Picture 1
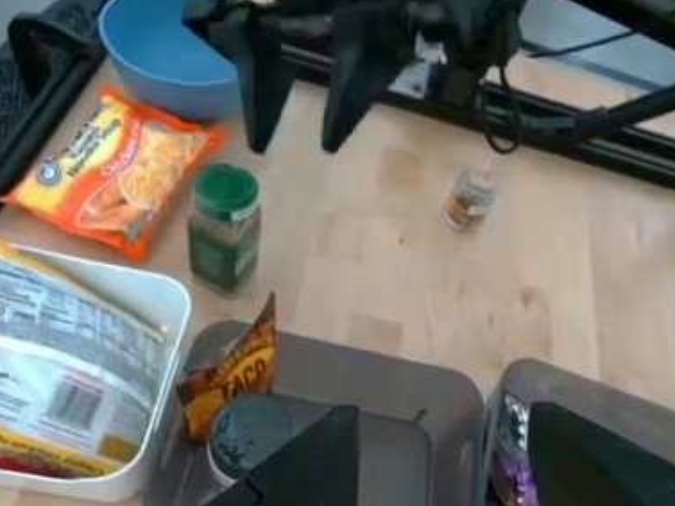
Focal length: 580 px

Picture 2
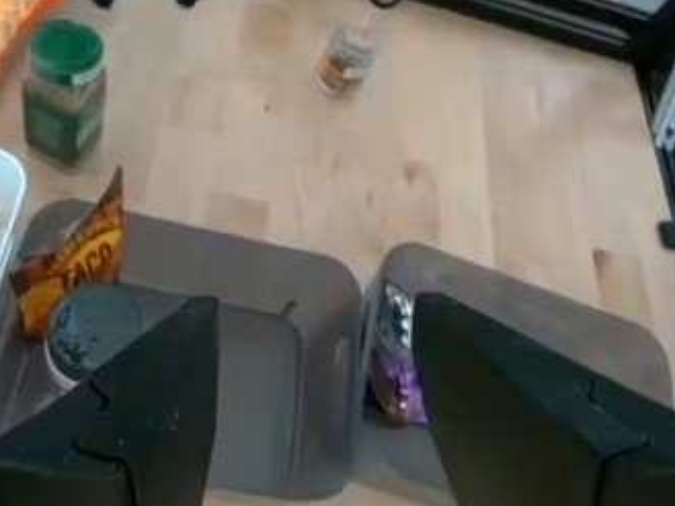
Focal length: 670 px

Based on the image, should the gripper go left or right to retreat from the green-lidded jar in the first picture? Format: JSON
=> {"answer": "right"}
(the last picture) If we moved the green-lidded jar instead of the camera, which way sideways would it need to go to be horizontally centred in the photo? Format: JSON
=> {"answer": "right"}
